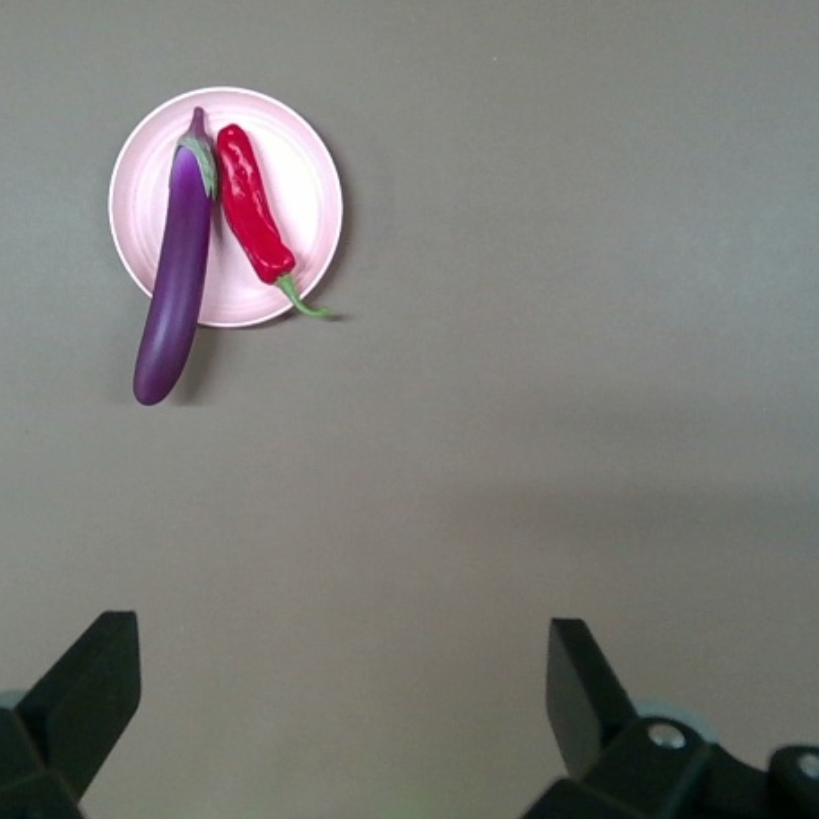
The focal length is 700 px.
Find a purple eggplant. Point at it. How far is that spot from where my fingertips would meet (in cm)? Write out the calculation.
Where the fingertips would meet: pixel (344, 659), depth: about 16.4 cm
Purple eggplant: pixel (193, 185), depth: about 57.2 cm
Forward = object depth - fingertip depth = 57.2 - 16.4 = 40.8 cm
Right of the fingertips: about -15.1 cm
Down from the fingertips: about -23.5 cm
Distance = sqrt(forward^2 + right^2 + down^2) = sqrt(40.8^2 + (-15.1)^2 + (-23.5)^2) = 49.4 cm
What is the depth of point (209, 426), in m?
0.633
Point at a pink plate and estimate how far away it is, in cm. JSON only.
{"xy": [300, 176], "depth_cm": 60.3}
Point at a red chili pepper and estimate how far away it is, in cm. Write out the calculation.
Position in the image: (248, 216)
Edge pixels: (218, 135), (298, 310)
Apparent size = sqrt((298 - 218)^2 + (310 - 135)^2) = 192 px
True size: about 16.0 cm
Depth = focal length * true size / apparent size = 700 * 16.0 / 192 = 58.3 cm
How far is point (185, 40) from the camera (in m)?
0.598
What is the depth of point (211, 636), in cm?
65.3
